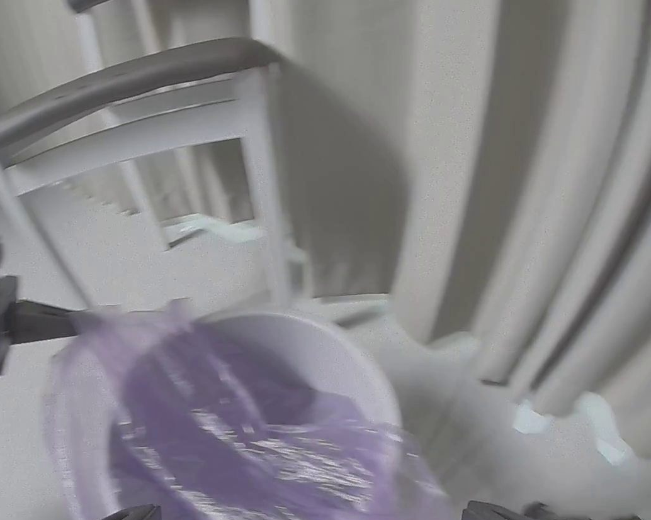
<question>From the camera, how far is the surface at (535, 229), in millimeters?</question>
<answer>329 mm</answer>
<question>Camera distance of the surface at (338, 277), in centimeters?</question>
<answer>59.7 cm</answer>
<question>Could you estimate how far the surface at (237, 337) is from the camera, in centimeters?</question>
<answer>29.4 cm</answer>
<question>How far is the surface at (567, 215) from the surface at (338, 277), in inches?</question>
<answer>15.2 in</answer>
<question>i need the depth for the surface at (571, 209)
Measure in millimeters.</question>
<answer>284 mm</answer>
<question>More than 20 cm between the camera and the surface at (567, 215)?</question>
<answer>yes</answer>
